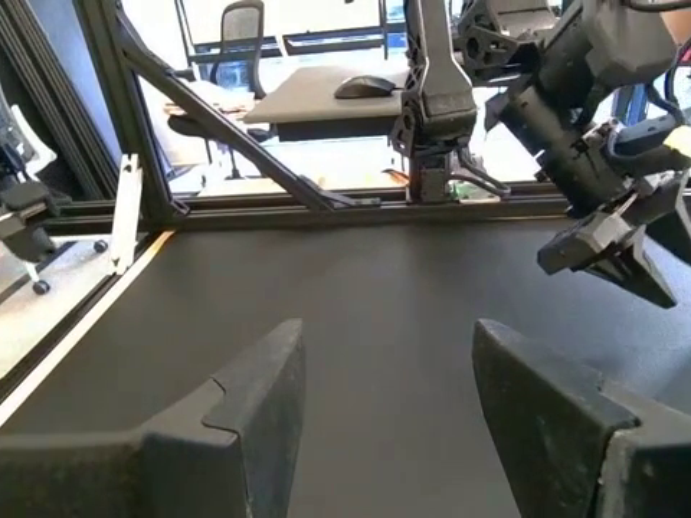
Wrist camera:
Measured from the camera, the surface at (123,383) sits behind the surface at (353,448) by 7.5 centimeters.
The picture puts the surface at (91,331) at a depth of 44.7 centimeters.
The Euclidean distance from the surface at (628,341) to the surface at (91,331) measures 47.6 centimeters.
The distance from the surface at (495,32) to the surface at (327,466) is 35.5 centimeters.
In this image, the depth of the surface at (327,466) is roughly 29.6 centimeters.
